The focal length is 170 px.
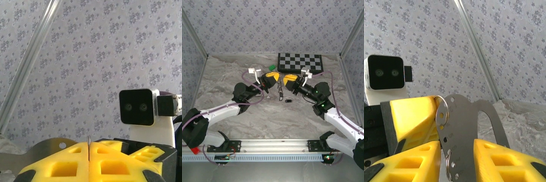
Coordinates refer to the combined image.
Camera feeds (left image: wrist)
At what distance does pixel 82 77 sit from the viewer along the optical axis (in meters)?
0.731

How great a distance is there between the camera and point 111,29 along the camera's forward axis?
2.314 feet

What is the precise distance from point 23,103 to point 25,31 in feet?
1.080

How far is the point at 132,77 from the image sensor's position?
26.77 inches

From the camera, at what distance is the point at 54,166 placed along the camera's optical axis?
70mm

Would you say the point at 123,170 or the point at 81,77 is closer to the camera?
the point at 123,170

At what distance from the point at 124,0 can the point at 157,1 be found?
0.127 metres

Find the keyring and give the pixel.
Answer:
(88,139)

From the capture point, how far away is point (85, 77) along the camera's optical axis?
0.728 meters

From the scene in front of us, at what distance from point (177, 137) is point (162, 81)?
0.453 metres

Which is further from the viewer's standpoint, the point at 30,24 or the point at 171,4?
the point at 30,24

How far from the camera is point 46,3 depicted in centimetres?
74.9

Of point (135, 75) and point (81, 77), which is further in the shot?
point (81, 77)

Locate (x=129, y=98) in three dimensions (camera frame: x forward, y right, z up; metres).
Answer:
(0.202, 0.045, -0.008)

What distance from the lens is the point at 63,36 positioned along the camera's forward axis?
758 mm

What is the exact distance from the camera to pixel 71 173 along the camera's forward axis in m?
0.072

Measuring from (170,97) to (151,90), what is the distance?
0.020m

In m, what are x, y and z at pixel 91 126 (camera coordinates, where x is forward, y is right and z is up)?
(0.716, 0.002, -0.150)
